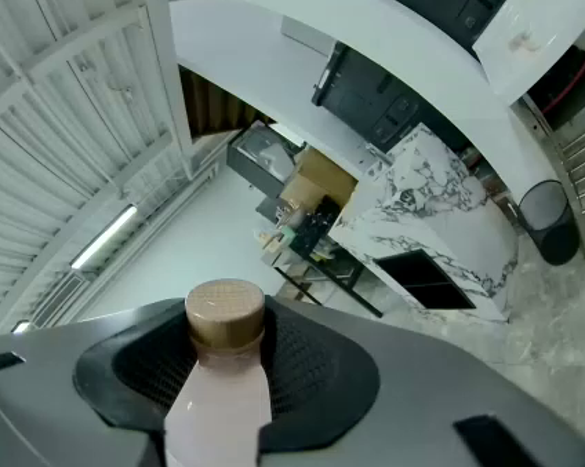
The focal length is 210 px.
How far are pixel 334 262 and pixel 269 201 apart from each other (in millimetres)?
1959

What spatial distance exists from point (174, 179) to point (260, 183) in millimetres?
1821

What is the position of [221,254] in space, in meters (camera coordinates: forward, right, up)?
(3.574, -1.230, -0.393)

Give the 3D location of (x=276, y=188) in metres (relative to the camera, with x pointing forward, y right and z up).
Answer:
(2.423, -0.175, 0.530)

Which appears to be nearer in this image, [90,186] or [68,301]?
[90,186]

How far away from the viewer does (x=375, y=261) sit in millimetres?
972

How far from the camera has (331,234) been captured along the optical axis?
1019mm

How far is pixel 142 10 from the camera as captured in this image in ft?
2.245

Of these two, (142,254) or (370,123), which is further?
(142,254)

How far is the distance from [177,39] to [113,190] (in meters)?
1.890

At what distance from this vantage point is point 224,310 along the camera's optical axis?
9.0 centimetres

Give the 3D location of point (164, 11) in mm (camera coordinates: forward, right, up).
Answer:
(815, -848, 1648)

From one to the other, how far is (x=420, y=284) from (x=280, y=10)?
130.2 cm

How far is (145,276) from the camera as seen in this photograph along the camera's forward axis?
3.072 m

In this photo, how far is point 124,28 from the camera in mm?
787

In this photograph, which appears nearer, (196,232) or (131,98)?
(131,98)

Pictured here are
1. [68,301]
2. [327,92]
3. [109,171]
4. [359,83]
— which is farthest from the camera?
[68,301]

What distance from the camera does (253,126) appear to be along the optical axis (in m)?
2.307

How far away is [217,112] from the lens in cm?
242.5

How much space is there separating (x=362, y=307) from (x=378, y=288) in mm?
208

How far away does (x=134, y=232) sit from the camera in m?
3.104

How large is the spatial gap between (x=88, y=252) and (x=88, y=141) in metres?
1.427

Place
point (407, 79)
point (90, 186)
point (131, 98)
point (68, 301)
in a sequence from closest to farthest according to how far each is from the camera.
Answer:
1. point (407, 79)
2. point (131, 98)
3. point (90, 186)
4. point (68, 301)
